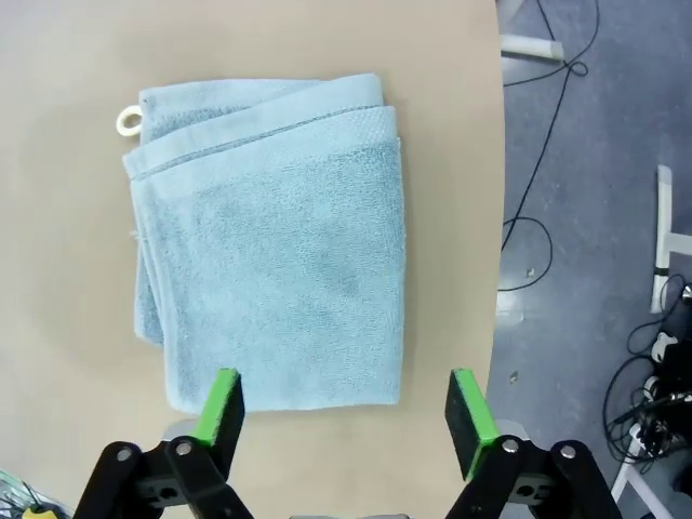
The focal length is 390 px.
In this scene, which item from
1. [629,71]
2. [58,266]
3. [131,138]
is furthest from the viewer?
[629,71]

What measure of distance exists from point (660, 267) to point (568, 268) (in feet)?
1.216

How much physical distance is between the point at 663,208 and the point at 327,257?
131.4cm

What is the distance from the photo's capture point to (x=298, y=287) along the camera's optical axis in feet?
0.714

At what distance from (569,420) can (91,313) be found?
1.421m

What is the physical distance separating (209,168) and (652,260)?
54.75 inches

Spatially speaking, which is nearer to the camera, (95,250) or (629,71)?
(95,250)

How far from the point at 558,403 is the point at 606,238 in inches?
22.69

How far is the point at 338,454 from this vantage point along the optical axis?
26.0 cm

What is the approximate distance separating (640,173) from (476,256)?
3.989 ft

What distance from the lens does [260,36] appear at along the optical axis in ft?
0.718

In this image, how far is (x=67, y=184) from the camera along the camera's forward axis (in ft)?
0.810

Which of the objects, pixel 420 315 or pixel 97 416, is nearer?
pixel 420 315

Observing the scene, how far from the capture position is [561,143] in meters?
1.026

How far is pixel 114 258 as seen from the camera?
252 millimetres

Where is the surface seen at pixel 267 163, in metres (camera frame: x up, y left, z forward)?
(0.060, 0.046, 0.216)

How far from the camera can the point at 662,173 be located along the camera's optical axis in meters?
0.966

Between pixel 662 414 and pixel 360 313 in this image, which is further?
pixel 662 414

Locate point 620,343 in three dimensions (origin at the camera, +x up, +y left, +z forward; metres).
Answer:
(-0.258, -0.937, 1.097)

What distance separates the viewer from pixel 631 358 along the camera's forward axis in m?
1.099

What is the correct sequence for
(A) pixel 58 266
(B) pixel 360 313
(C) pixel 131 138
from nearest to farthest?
(B) pixel 360 313 → (C) pixel 131 138 → (A) pixel 58 266

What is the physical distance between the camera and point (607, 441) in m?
1.152

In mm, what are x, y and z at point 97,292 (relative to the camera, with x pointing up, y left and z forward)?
(-19, 191, 258)
